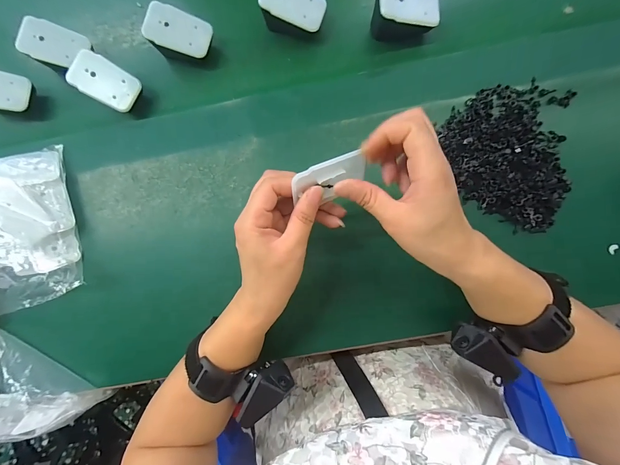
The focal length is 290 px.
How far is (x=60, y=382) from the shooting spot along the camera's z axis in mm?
308

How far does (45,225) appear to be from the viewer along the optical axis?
0.302 meters

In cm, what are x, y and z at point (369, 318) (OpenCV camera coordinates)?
(6.5, 9.5, 32.3)

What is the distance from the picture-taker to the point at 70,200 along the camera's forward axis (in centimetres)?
32.3

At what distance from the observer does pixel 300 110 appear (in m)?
0.357

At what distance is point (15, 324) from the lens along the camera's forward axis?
31.9cm

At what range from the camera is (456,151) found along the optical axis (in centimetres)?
31.8

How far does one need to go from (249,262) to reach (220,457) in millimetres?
383

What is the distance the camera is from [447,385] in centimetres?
32.7

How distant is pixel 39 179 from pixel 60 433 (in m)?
0.390

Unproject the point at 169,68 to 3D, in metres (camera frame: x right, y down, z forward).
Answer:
(-0.170, -0.198, 0.349)

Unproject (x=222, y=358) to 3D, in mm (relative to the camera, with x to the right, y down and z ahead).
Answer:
(-75, 108, 247)

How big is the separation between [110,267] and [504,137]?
18.02 inches

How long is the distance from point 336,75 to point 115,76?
0.817 ft

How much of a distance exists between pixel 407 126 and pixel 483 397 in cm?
30.0

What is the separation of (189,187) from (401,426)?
1.017 feet

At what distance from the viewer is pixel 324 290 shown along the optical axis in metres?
0.320

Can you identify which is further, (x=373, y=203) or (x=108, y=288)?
(x=108, y=288)

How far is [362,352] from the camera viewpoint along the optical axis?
0.372m

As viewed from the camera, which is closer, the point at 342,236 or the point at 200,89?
the point at 342,236

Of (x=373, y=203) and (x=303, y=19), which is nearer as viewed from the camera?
(x=373, y=203)
